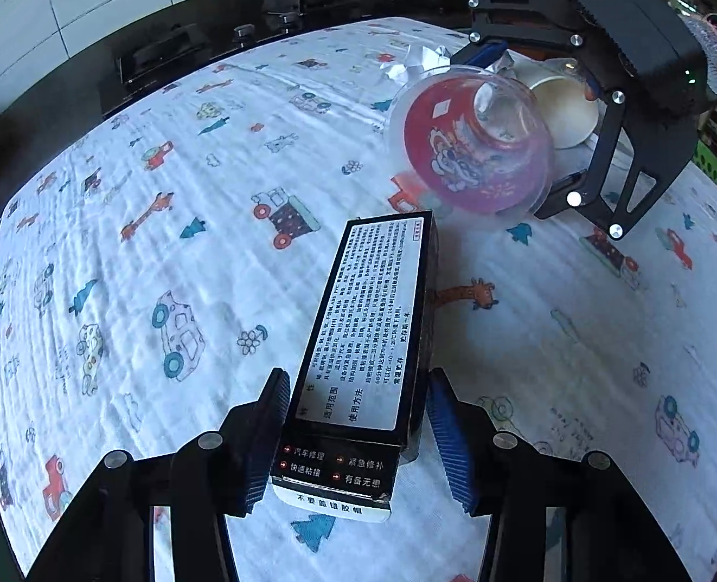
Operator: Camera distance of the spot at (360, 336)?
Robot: 4.7 in
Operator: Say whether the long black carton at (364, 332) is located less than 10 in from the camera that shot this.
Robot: yes
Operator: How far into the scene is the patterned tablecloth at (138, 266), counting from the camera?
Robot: 7.1 in
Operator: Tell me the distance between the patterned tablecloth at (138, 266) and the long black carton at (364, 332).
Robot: 6.3 in
